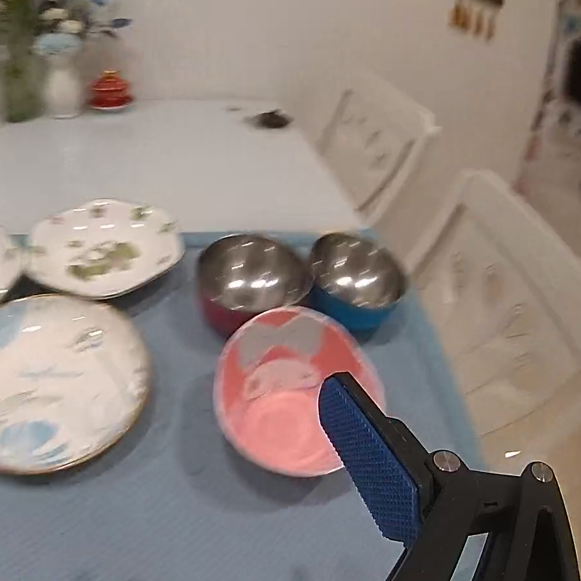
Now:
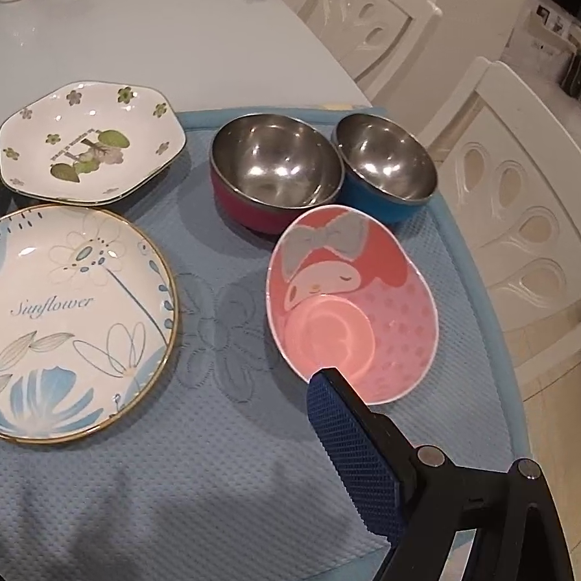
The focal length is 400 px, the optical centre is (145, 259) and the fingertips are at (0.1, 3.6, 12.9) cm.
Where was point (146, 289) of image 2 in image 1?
[127, 370]
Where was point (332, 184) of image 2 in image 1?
[300, 293]
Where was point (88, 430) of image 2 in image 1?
[57, 467]
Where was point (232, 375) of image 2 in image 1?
[189, 450]
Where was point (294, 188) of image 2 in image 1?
[269, 299]
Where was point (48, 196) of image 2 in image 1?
[61, 288]
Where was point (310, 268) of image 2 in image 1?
[270, 364]
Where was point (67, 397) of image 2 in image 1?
[47, 443]
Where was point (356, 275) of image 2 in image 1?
[313, 373]
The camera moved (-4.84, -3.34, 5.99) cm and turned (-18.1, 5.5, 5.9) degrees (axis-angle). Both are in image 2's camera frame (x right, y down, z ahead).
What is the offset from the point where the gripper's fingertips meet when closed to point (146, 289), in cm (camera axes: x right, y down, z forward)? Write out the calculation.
In image 1: (127, 370)
Lens distortion: small
With the camera's turn undone = (127, 370) rotated by (18.1, -5.5, -5.9) degrees = (94, 245)
Shift in x = 94 - 146 = -52 px
Pixels from centre = 94 - 145 = -51 px
Depth = (focal length · move right - pixels from centre · move ahead) / shift = (400 · (-4.84) - (-51) · 5.99) / (-52) = (-1936 - (-305.49)) / (-52) = -1630.51 / (-52) = 31.4 cm
Right of the camera = (x - centre x) · depth / focal length = (146 - 145) · 31.4 / 400 = 0.1 cm
Down from the camera = (y - centre y) · depth / focal length = (289 - 259) · 31.4 / 400 = 2.4 cm
From the fingertips = (right, down, depth) - fingertips = (0.1, 2.4, 31.4) - (0.1, 3.6, 12.9) = (0.0, -1.2, 18.5) cm
Between the fingers? no
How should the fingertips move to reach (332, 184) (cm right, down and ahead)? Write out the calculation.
In image 1: (300, 293)
Lens distortion: too large to triangulate
Estimated depth ≈ 30.2 cm
Right of the camera ≈ 15.6 cm
Down from the camera ≈ -6.3 cm
From the fingertips = (right, down, depth) - fingertips = (15.6, -6.3, 30.2) - (0.1, 3.6, 12.9) = (15.5, -9.9, 17.3) cm
Between the fingers? no
